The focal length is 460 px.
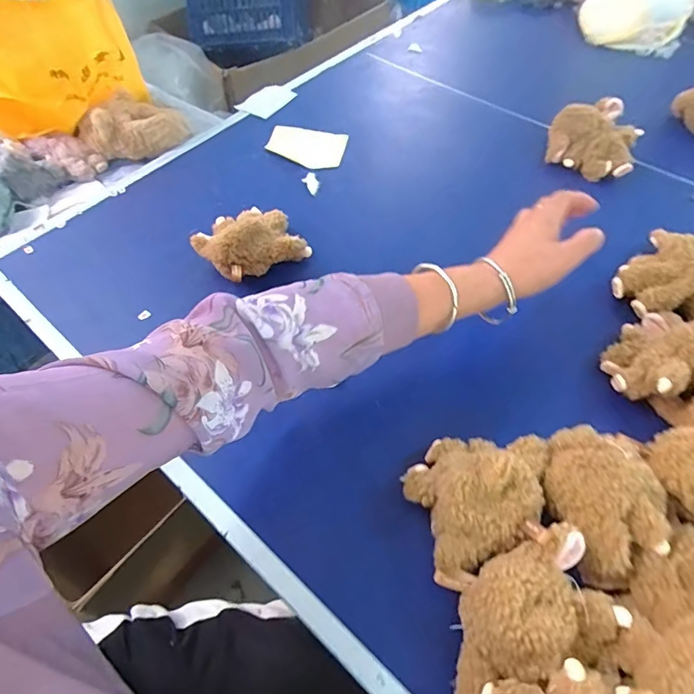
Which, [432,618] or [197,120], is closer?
[432,618]

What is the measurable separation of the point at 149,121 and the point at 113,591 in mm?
683

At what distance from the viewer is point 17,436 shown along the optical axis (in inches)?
7.92

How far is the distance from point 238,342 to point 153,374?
0.221 ft

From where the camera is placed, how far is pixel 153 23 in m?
1.46

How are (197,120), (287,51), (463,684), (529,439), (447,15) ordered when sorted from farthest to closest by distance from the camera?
(287,51)
(447,15)
(197,120)
(529,439)
(463,684)

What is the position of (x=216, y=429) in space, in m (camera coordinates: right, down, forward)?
(-0.086, 0.055, 0.298)

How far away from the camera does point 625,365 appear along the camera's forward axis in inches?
18.68

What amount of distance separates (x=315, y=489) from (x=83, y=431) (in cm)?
25.8

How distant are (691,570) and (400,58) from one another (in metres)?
0.91

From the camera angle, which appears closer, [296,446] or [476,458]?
[476,458]

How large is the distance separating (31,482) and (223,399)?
118 mm

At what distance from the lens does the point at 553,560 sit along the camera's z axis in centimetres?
33.6

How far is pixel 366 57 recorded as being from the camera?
2.796ft

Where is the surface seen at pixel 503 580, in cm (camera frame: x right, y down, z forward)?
(10.9, 16.5, 32.3)

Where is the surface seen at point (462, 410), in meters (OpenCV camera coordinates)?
(0.120, 0.068, 0.484)

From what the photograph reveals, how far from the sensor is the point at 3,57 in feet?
2.01

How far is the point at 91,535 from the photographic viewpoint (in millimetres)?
608

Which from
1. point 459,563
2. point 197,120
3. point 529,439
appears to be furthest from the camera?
point 197,120

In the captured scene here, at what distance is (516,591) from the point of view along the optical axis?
318 mm

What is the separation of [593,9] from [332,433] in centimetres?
97.7

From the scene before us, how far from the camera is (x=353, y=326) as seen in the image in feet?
1.21

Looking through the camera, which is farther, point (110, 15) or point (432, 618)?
point (110, 15)
